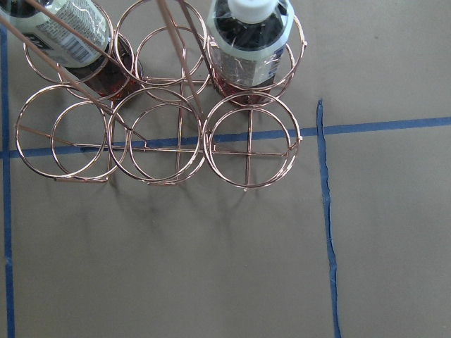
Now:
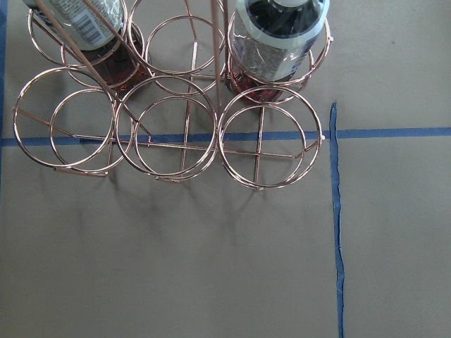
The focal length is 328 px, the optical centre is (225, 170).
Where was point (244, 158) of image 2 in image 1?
[236, 158]
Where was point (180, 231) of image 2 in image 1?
[178, 230]
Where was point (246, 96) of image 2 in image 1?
[231, 100]
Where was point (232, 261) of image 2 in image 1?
[229, 256]
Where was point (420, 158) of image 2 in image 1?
[406, 149]
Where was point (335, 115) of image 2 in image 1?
[322, 111]
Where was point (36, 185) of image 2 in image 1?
[43, 193]
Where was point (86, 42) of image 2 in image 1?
[76, 61]
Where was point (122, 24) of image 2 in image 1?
[109, 40]
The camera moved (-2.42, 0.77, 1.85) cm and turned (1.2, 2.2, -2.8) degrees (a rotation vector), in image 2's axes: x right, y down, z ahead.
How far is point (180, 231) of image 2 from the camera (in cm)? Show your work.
In image 1: (178, 230)
Lens distortion: small
Without the rotation = (178, 230) rotated by (-1.2, -2.2, 2.8) degrees = (162, 235)
Parallax in x = 162 − 180 = -18 px
Pixels from centre = 162 − 225 = -63 px
Depth = (focal length × move right − pixels from centre × move ahead) / parallax = (328 × (-2.42) − (-63) × 1.85) / (-18) = (-793.76 − (-116.55)) / (-18) = -677.21 / (-18) = 37.6 cm
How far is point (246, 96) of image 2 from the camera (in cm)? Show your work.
In image 1: (231, 100)
Lens distortion: small
Without the rotation = (231, 100) rotated by (-1.2, -2.2, 2.8) degrees = (222, 107)
Parallax in x = 222 − 246 = -24 px
Pixels from centre = 222 − 225 = -3 px
Depth = (focal length × move right − pixels from centre × move ahead) / parallax = (328 × (-2.42) − (-3) × 1.85) / (-24) = (-793.76 − (-5.55)) / (-24) = -788.21 / (-24) = 32.8 cm
